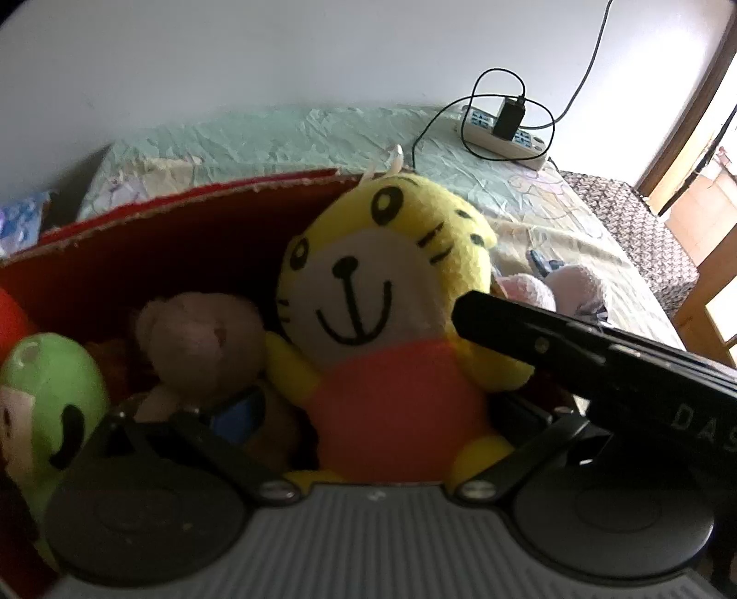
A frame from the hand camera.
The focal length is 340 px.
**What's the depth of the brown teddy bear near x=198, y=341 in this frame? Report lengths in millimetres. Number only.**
135

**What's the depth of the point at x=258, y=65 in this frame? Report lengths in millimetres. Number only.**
398

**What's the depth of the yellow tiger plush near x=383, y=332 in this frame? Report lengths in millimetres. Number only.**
138

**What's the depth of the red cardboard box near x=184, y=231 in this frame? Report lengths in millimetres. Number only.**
165

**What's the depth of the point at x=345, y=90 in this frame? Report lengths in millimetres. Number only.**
491

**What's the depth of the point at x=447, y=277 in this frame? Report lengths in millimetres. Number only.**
132

